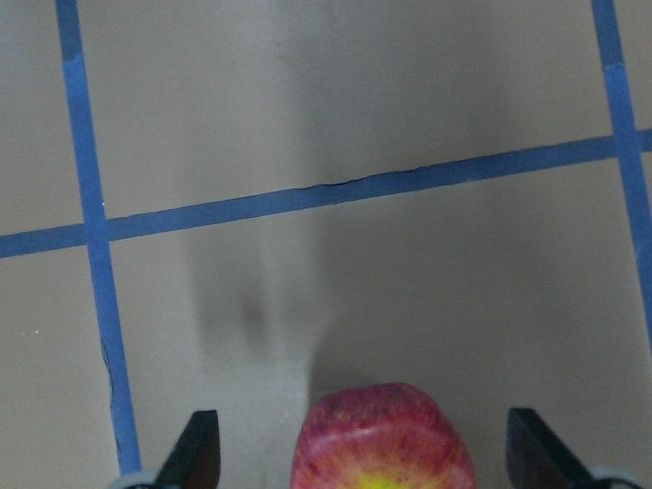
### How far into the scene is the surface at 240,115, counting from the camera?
21.0 cm

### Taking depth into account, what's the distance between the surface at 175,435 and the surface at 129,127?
13.9 cm

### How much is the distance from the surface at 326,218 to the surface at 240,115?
6.0 cm

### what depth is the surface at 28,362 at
21.0 cm

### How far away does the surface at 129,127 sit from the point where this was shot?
21.1 cm

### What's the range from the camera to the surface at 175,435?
20.9 cm

